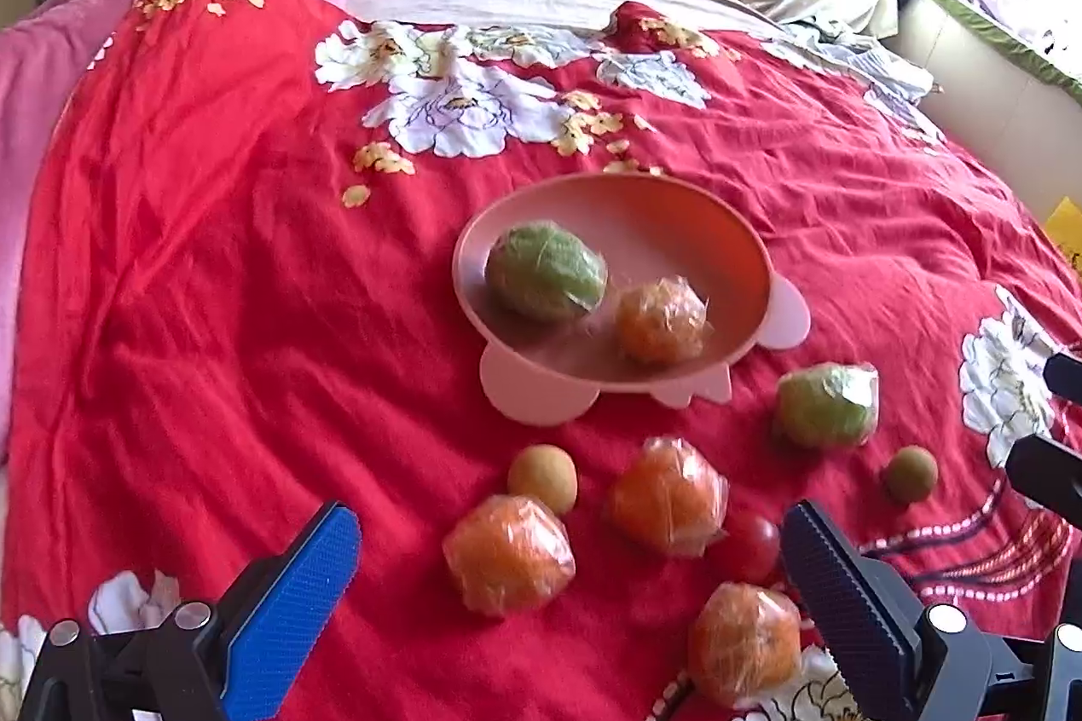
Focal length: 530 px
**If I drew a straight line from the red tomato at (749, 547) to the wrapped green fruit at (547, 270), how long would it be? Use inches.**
5.3

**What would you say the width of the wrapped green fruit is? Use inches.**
2.0

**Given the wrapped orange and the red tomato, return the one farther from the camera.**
wrapped orange

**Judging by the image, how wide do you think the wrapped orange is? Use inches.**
1.7

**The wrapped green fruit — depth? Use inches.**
8.3

